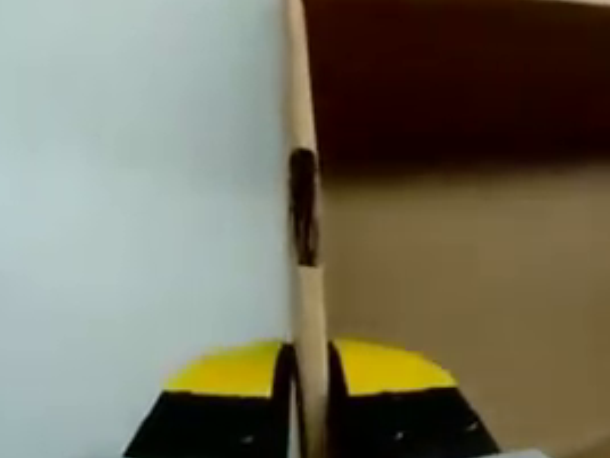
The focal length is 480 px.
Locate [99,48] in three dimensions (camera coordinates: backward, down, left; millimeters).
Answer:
(-241, -97, 118)

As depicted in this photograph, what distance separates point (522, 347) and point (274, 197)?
4.68 inches

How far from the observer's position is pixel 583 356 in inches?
6.57

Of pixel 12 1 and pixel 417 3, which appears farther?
pixel 12 1

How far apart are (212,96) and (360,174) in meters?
0.084

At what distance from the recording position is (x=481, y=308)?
177 mm

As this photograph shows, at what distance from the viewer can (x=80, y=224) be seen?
19.4 cm

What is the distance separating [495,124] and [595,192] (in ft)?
0.208

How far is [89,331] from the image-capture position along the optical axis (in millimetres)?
175

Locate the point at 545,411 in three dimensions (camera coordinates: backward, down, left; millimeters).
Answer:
(-157, 73, -88)

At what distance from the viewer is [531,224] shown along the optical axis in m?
0.193

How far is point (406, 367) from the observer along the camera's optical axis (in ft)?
0.311

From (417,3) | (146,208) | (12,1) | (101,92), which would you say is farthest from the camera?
(12,1)

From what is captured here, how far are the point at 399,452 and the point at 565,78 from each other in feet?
0.549

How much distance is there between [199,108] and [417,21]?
0.387 ft

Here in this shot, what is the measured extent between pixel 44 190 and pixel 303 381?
16.7cm

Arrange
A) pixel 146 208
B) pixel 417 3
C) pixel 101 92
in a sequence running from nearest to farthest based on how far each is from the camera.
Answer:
pixel 417 3
pixel 146 208
pixel 101 92

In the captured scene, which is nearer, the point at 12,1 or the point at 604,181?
the point at 604,181

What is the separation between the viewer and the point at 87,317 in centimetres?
17.7

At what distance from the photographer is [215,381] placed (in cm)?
9.5

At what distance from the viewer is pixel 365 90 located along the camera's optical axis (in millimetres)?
175

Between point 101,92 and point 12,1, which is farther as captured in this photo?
point 12,1

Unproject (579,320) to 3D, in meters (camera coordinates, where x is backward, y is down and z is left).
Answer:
(-0.174, 0.043, -0.111)
